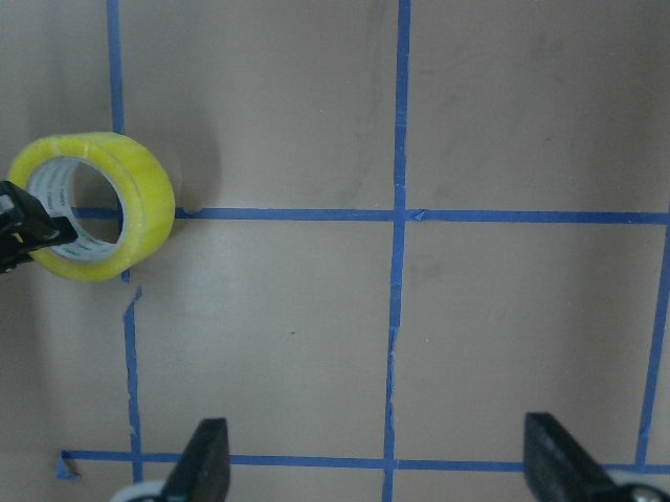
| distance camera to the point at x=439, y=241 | 43.0 centimeters. |
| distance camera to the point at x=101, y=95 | 41.7 centimeters. |
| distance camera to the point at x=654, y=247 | 42.5 centimeters. |
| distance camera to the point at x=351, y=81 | 40.9 centimeters. |
